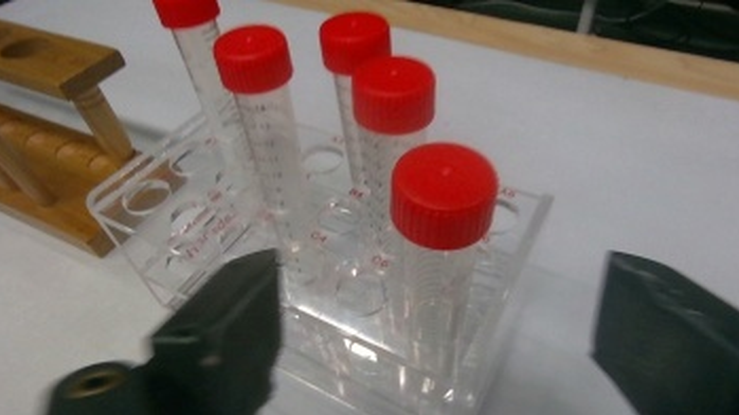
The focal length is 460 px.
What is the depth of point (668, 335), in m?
0.074
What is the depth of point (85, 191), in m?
0.261
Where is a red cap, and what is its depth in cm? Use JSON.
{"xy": [445, 185], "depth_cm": 8.6}
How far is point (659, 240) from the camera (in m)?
0.238
